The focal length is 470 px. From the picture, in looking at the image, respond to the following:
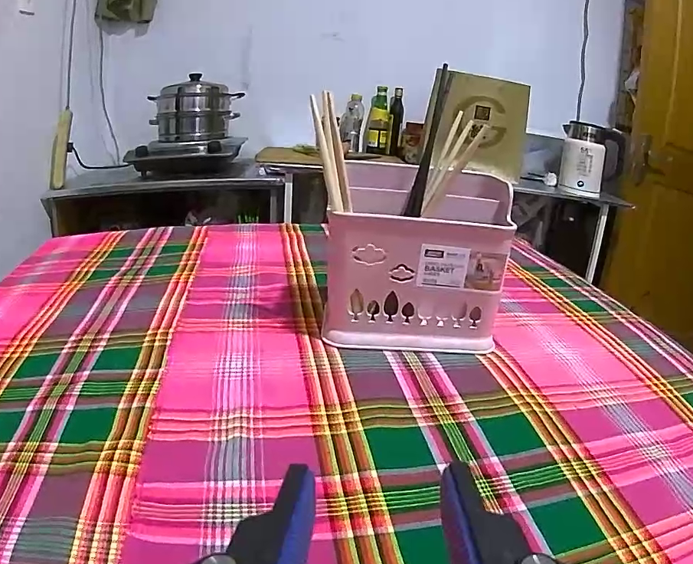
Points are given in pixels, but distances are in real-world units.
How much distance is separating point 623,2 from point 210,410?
216.8 centimetres

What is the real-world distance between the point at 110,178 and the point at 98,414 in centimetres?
121.8

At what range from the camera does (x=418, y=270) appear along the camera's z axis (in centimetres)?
35.8

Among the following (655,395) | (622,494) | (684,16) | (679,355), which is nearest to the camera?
(622,494)

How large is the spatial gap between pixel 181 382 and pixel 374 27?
1.599 m

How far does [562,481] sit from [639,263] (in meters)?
1.584

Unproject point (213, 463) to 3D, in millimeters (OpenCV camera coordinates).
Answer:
(-76, 99, 243)

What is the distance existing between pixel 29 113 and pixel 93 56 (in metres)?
0.414

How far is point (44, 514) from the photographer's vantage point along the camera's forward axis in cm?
18.9

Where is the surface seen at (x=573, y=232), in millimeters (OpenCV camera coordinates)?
(848, -210, 1636)

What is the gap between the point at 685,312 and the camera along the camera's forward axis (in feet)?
5.322

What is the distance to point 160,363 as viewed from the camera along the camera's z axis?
13.20 inches

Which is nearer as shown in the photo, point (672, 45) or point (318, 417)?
point (318, 417)

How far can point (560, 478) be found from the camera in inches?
9.45

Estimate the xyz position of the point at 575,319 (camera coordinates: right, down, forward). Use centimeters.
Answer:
(24.1, 3.4, 45.6)

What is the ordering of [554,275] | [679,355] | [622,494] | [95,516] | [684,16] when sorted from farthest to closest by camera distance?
[684,16] > [554,275] > [679,355] > [622,494] > [95,516]

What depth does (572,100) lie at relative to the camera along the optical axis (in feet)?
5.443

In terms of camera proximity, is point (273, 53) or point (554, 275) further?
point (273, 53)

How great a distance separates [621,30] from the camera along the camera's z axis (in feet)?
5.058

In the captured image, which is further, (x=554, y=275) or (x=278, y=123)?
(x=278, y=123)

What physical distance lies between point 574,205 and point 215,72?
1.397 m

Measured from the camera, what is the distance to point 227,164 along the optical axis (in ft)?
4.268

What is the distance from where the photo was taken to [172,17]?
1465 mm
